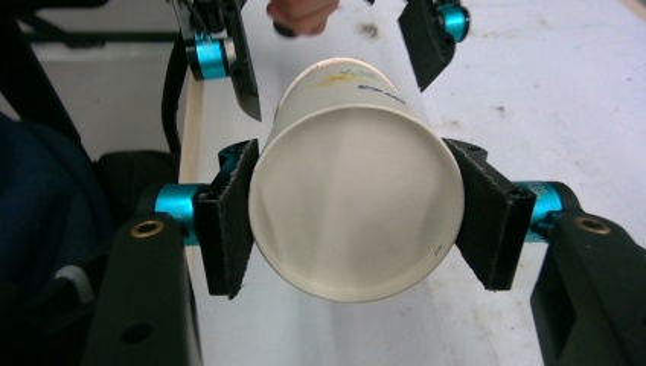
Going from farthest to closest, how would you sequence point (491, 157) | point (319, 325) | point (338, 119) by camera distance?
point (491, 157) > point (319, 325) > point (338, 119)

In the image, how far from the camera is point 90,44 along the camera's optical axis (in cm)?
119.8

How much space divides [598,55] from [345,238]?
41.4cm

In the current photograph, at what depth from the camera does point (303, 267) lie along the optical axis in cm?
9.2

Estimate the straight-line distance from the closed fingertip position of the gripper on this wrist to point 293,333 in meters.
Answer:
0.10

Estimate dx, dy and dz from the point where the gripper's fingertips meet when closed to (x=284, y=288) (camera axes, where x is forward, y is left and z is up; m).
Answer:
(0.083, 0.031, -0.054)

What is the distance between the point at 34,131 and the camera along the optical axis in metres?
0.30

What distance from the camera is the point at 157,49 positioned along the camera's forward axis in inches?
48.22

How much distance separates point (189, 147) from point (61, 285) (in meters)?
0.20

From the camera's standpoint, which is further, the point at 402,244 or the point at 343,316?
the point at 343,316

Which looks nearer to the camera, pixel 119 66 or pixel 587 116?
pixel 587 116

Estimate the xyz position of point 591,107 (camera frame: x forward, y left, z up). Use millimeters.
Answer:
(299, -247, 70)

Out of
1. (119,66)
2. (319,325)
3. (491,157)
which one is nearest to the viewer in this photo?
(319,325)

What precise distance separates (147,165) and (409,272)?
0.33 meters

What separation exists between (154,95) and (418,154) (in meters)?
1.20

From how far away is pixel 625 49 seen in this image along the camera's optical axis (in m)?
0.35

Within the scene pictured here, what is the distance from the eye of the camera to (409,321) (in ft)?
0.62

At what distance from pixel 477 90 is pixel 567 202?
0.26 metres

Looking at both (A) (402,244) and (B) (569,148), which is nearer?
(A) (402,244)

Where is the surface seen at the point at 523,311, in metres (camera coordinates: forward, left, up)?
(0.194, -0.119, -0.076)

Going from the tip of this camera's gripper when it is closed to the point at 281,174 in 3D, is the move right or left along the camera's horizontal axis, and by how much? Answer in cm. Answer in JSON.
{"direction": "left", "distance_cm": 1.9}

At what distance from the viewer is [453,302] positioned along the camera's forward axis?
0.20 meters

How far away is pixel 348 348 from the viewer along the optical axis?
7.04 inches

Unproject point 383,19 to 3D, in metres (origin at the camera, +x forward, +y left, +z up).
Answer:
(0.365, -0.068, 0.182)

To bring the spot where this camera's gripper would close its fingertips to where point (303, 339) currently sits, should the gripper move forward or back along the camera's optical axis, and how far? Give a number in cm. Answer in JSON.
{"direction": "forward", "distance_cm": 6.8}

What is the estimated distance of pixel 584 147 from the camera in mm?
271

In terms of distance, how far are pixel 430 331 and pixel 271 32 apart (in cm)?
30.7
